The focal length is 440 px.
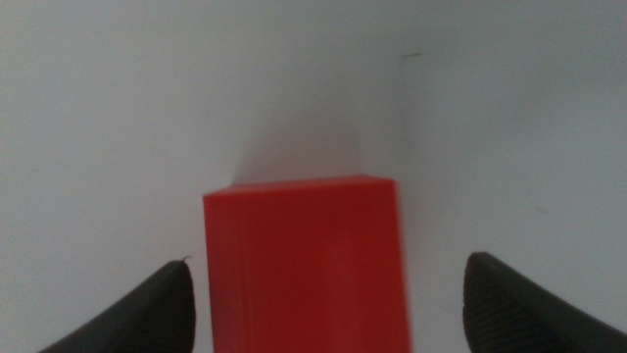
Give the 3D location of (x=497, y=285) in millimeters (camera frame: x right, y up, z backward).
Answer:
(40, -24, -98)

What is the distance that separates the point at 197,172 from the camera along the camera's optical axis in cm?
17.4

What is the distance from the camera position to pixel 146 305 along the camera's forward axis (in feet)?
0.305

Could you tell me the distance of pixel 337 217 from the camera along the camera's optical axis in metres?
0.141

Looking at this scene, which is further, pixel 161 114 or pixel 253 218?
pixel 161 114

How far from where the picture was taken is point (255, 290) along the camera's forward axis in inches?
5.19

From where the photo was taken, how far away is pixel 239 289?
0.436 ft

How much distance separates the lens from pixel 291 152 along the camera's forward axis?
177 millimetres

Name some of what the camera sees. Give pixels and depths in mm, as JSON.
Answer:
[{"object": "red cube", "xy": [305, 264], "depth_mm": 133}]

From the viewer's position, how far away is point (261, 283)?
13.2 cm

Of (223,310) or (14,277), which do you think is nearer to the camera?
(223,310)

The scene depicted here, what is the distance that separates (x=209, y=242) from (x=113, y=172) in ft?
0.169

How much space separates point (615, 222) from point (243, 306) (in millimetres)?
149

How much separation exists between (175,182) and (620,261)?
0.587 feet

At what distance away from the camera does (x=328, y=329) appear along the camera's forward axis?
13.5 cm

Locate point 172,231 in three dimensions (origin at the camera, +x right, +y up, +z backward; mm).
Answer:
(-54, -21, -173)

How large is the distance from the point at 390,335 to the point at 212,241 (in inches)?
2.96
